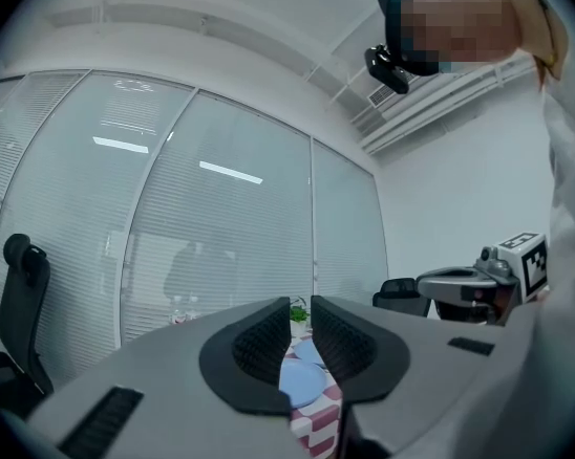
Please report the distance between the lens and pixel (250, 217). I need it in m. Leave out the unit.
0.94

For my depth test, please say which of pixel (383, 278) and pixel (273, 111) is the farther object.
pixel (383, 278)

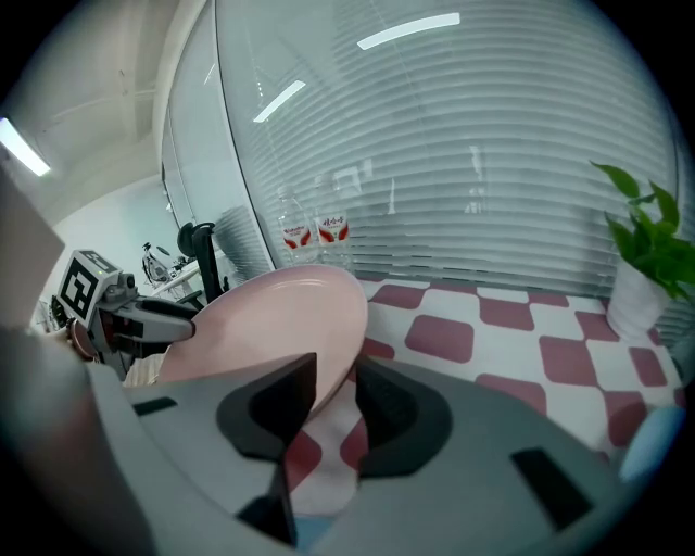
Please report the distance between the lens and pixel (443, 207). I need it in m. Leave out the unit.
0.25

For my depth test, please say which of pixel (357, 262) and pixel (429, 180) is the farther object.
pixel (357, 262)

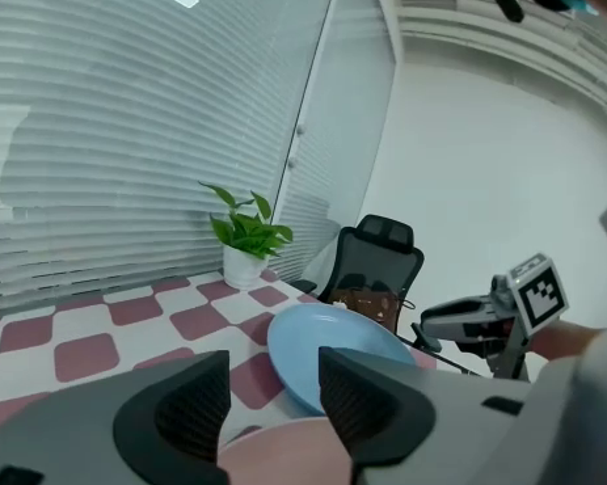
Please report the distance between the lens and pixel (245, 77). I need it in m. Leave out the unit.
0.37

For my depth test, please say which of pixel (278, 412) and pixel (247, 286) is the farther object.
pixel (247, 286)

